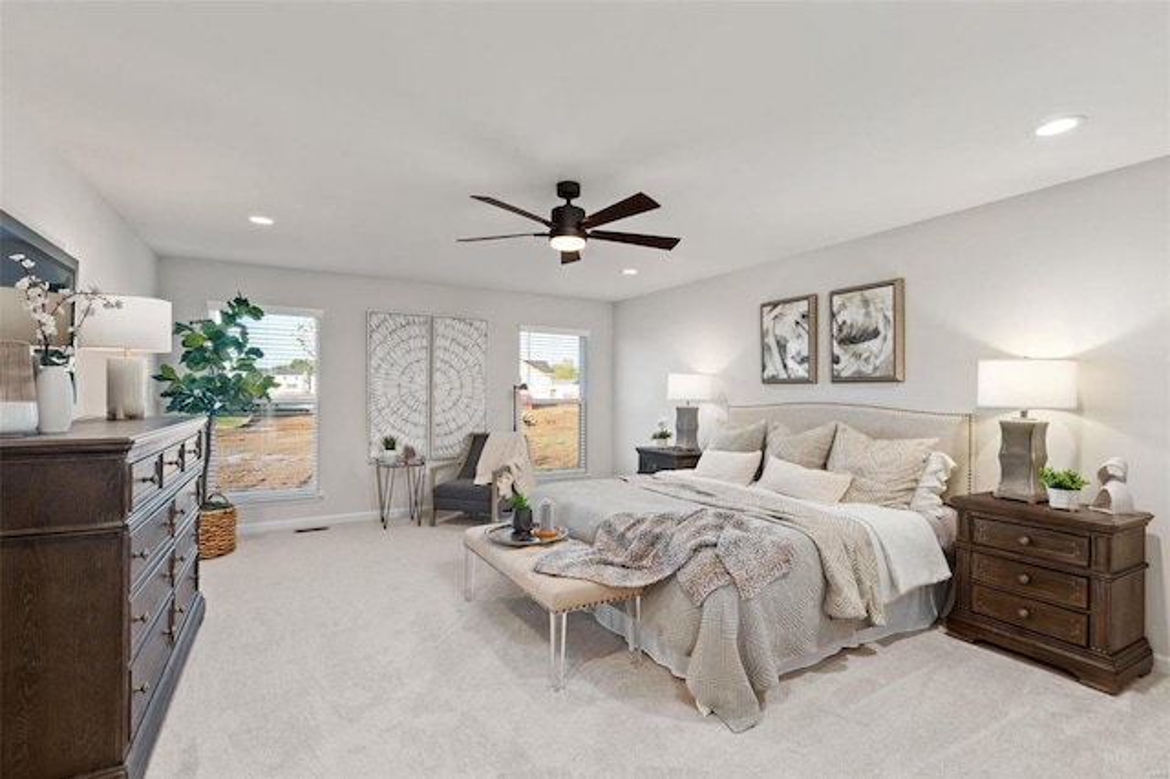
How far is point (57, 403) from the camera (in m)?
1.88
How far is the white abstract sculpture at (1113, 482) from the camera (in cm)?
283.6
